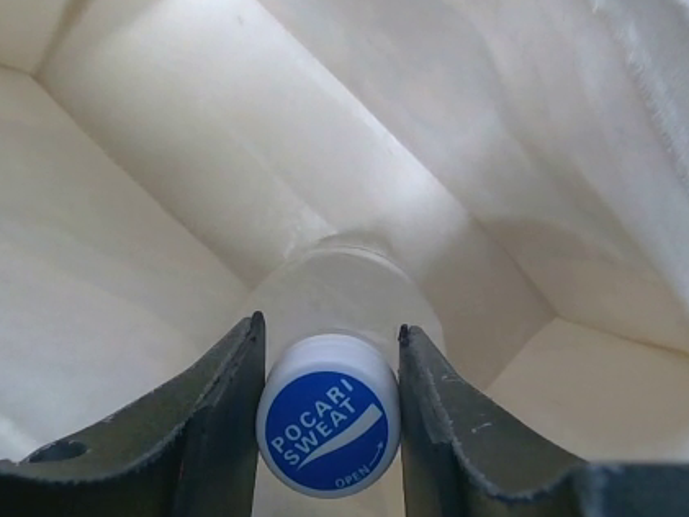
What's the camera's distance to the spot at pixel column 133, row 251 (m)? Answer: About 0.269 metres
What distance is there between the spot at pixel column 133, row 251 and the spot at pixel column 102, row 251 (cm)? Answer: About 2.5 centimetres
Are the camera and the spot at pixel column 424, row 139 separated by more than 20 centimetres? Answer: Yes
